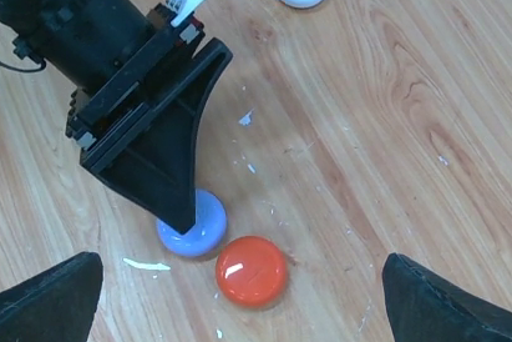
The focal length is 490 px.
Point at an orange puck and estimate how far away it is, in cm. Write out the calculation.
Location: (249, 267)
Edges: (226, 246), (276, 296)
Apparent size = sqrt((276 - 226)^2 + (296 - 246)^2) = 71 px
Physical size: about 4.8 cm
Depth = focal length * physical size / apparent size = 490 * 4.8 / 71 = 33.1 cm
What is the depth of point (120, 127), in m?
0.255
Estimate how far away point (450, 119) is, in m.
0.395
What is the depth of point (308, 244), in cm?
35.8
